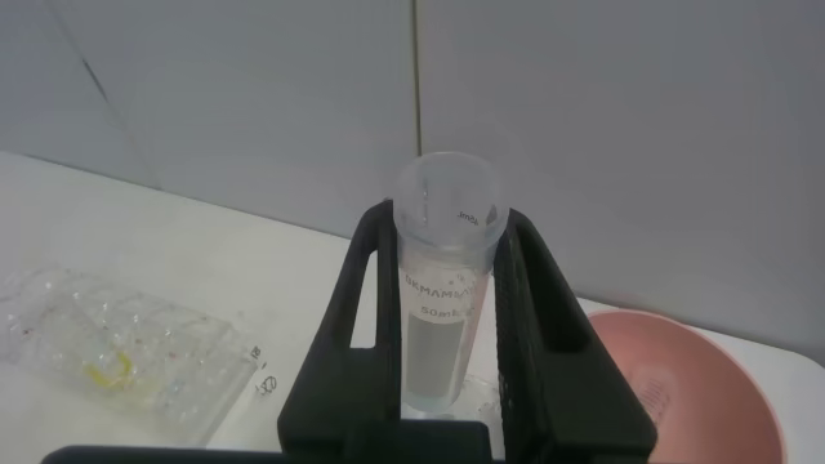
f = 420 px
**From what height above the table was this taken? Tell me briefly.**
It's 359 mm up.

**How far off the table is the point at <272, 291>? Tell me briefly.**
It's 0 mm up.

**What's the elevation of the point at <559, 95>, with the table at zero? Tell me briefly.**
Its height is 213 mm.

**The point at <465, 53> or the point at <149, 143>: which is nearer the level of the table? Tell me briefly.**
It's the point at <149, 143>.

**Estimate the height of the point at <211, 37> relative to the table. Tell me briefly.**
It's 229 mm up.

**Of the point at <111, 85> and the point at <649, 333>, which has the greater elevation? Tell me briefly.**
It's the point at <111, 85>.

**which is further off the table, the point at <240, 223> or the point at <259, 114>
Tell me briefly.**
The point at <259, 114> is higher.

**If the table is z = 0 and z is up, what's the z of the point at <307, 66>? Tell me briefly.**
It's 212 mm up.

